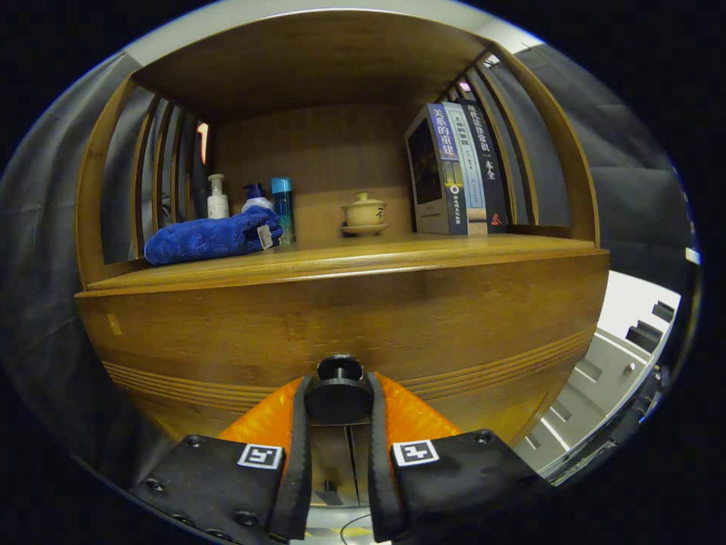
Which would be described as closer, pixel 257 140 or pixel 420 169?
pixel 420 169

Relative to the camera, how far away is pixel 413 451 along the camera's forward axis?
61 mm

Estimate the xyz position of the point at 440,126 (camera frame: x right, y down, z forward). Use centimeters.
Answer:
(12.0, -24.7, 29.3)

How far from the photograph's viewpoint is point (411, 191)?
20.02 inches

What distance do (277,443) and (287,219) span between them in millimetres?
436

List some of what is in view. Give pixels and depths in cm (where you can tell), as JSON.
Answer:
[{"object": "drawer", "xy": [340, 332]}, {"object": "blue cloth", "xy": [208, 238], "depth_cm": 25.1}, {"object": "countertop", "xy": [379, 253]}]

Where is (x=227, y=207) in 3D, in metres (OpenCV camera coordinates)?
(-0.279, -0.159, 0.446)

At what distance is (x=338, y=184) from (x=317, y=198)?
0.057 meters

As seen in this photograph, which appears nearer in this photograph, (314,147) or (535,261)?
(535,261)

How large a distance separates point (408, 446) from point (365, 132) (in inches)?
23.24

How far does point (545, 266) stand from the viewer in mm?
163

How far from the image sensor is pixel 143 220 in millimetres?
242

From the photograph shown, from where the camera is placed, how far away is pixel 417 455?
59 millimetres

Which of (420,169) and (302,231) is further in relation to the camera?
(302,231)

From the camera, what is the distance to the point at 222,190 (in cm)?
46.7

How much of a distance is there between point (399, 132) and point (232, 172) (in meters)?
0.392

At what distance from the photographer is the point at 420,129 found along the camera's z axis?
349 millimetres

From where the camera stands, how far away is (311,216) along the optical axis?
1.645ft
